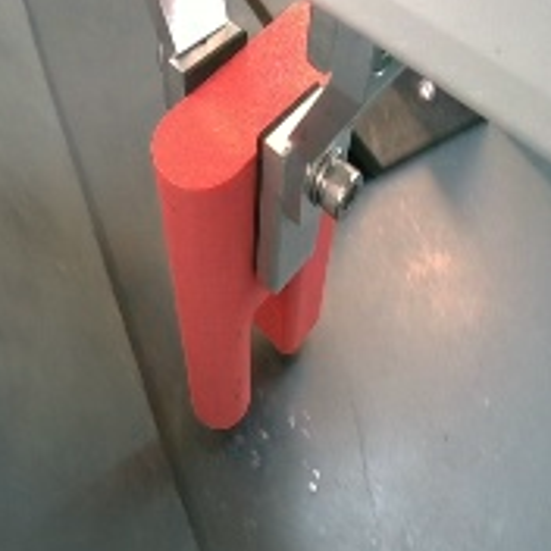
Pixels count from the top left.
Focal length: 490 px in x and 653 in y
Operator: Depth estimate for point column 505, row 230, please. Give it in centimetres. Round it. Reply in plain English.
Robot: From the lens, point column 505, row 230 is about 26cm away.
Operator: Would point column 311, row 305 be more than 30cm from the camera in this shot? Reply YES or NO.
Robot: NO
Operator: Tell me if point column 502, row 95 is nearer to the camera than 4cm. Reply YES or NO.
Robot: NO
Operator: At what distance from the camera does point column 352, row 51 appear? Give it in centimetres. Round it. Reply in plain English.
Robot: The distance between the lens and point column 352, row 51 is 10cm.
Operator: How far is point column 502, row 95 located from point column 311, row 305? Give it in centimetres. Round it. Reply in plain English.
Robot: Measured in 3D, the distance from point column 502, row 95 to point column 311, row 305 is 13cm.
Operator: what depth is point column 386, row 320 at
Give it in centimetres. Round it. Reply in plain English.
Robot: The z-distance from the camera to point column 386, row 320 is 23cm.
